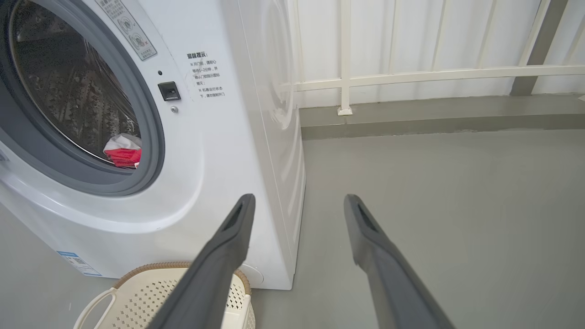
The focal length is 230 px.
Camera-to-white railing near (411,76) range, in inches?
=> 37.9 inches
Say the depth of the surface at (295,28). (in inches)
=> 35.6 inches
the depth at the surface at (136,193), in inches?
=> 14.8 inches
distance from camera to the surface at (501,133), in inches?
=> 34.5 inches
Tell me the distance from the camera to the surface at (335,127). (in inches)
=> 39.6 inches
